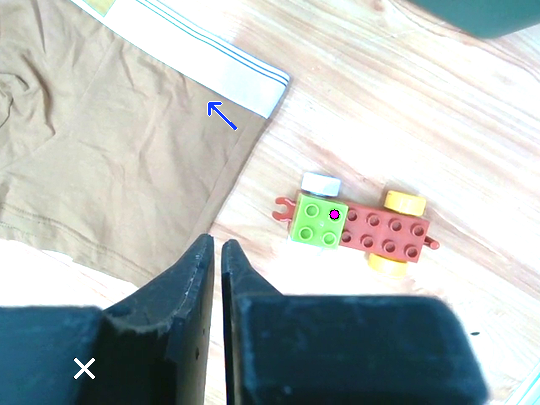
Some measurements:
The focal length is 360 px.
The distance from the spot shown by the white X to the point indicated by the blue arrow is 26.1 cm.
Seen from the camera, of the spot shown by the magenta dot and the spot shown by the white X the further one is the spot shown by the magenta dot.
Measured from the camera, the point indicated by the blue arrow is 27.5 cm away.
